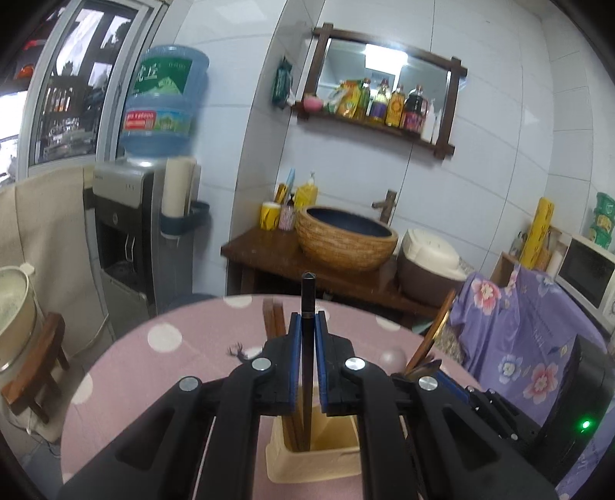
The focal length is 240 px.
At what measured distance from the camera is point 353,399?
0.064m

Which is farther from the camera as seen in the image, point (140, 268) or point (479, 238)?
point (479, 238)

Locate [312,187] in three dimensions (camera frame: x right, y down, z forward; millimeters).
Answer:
(20, -330, 1054)

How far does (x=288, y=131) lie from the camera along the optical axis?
1029mm

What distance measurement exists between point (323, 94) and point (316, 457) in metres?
1.242

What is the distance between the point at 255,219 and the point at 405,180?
0.718m

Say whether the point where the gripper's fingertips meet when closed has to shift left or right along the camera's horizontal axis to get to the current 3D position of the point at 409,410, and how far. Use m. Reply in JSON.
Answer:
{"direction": "right", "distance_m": 0.034}

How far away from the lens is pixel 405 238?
0.768m

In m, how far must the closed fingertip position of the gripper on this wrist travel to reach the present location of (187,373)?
0.306

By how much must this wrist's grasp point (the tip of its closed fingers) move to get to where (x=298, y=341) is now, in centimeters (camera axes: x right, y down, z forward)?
(-0.4, 0.0, -3.7)

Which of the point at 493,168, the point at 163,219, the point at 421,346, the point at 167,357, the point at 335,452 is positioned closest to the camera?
the point at 335,452

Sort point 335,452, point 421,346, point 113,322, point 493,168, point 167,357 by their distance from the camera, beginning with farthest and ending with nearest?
point 493,168 → point 113,322 → point 167,357 → point 421,346 → point 335,452

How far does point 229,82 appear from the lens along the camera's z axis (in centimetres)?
62.1

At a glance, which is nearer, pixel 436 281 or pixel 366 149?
pixel 436 281

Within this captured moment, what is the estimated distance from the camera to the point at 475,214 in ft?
3.183

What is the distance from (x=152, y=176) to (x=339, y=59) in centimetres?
100.5

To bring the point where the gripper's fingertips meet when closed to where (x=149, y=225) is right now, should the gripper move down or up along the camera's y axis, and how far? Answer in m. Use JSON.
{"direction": "up", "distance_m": 0.135}

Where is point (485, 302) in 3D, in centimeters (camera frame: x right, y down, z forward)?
(61.3, 15.2, 63.8)

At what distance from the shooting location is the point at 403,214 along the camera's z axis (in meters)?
1.063

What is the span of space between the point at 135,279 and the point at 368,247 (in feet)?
2.752

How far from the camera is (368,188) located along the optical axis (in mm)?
1055

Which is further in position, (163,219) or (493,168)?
(493,168)

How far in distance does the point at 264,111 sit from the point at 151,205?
0.521 metres

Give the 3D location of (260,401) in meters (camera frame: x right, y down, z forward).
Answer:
(-0.015, 0.045, 0.063)

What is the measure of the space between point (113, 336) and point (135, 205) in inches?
29.67

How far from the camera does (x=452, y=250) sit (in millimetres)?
669

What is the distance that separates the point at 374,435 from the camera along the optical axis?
0.045 m
